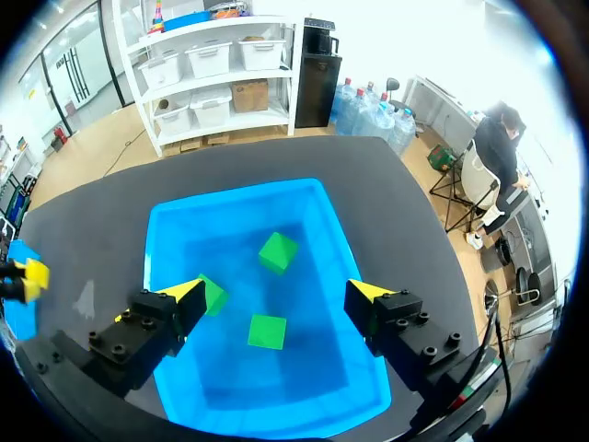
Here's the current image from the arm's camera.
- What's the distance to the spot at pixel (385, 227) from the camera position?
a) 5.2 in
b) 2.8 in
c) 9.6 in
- c)
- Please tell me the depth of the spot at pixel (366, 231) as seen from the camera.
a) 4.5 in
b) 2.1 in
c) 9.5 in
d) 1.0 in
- c)
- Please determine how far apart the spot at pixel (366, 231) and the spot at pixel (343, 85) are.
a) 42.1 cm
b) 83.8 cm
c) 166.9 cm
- c)
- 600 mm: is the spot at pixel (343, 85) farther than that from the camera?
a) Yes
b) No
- a)
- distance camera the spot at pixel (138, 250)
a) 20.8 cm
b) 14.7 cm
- a)
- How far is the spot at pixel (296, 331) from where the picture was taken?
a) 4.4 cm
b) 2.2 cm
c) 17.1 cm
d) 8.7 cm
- c)
